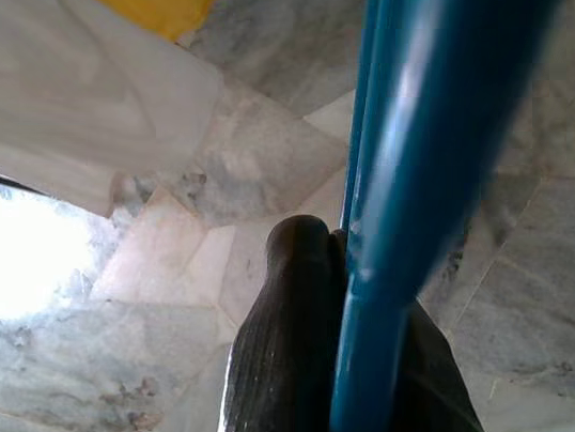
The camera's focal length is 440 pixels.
If I'm looking through this camera, how far away is the spot at pixel 34,358 in millimeters?
approximately 1119 mm
Where along the depth axis is the spot at pixel 50,365, counting from the camera in millimeters?
approximately 1085 mm
Is the camera more than 1000 mm away from the spot at pixel 550,126? True or false?
false
I'd like to know how much farther the spot at pixel 541,125 is than the spot at pixel 245,328 from where the camera is. (Unit: millimeters)
approximately 603 mm
What distance separates the spot at pixel 559,416 from the camera in millimeters?
approximately 579 mm
does the spot at pixel 461,90 sit further than 90 mm away from the lens
True or false?
false
